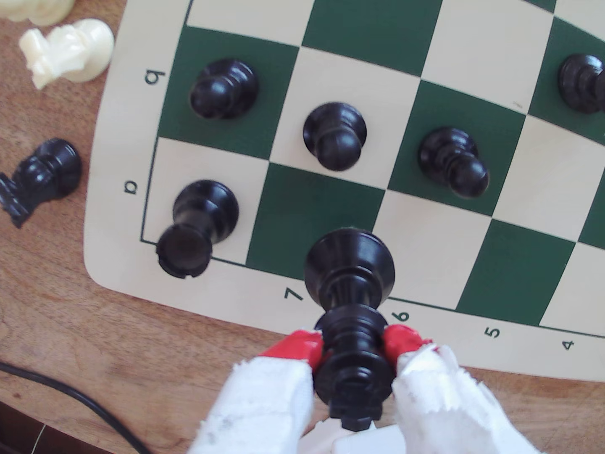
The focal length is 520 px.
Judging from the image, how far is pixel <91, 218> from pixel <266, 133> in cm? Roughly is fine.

7 centimetres

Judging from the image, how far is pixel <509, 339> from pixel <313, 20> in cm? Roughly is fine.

13 centimetres

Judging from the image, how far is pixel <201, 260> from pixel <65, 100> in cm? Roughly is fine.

8 centimetres

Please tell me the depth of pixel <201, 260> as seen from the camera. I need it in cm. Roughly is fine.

13 centimetres

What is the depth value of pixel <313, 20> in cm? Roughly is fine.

14 centimetres

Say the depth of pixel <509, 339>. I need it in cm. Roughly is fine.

18 centimetres

